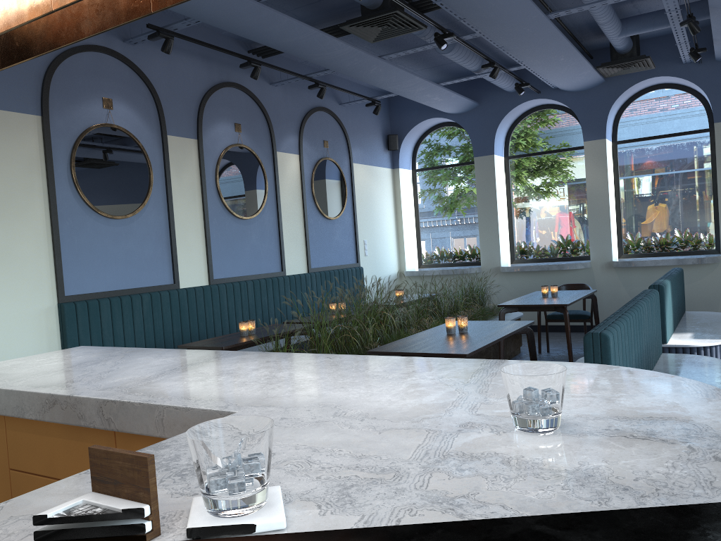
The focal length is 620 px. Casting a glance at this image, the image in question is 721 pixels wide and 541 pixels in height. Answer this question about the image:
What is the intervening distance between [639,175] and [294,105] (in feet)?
16.2

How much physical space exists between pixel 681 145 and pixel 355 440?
29.2 ft

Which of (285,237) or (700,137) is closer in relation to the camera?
(285,237)

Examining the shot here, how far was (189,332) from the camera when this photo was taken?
20.5ft

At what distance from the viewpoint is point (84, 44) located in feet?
17.9

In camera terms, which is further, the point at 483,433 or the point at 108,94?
the point at 108,94

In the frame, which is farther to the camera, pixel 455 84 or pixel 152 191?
pixel 455 84

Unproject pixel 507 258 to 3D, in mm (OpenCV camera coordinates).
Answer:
(2286, -192, 9725)

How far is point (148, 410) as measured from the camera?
148 cm

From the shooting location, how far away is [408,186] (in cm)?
1048

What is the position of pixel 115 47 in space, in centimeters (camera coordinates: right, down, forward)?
(-224, -204, 572)

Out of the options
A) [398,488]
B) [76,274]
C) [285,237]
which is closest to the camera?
[398,488]

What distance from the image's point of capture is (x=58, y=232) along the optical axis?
5138mm

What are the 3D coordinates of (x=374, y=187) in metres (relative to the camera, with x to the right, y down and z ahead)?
(0.21, -1.30, 9.72)

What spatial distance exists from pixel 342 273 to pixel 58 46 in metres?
6.61

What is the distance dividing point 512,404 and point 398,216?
931 cm

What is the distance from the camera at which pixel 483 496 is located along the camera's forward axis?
804 millimetres

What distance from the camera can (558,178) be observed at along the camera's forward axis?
942 cm

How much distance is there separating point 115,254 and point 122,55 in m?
1.84

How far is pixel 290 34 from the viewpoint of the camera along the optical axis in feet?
18.5

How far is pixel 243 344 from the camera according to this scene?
492cm

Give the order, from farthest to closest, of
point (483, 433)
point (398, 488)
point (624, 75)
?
point (624, 75)
point (483, 433)
point (398, 488)

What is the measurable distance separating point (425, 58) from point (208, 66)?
307cm
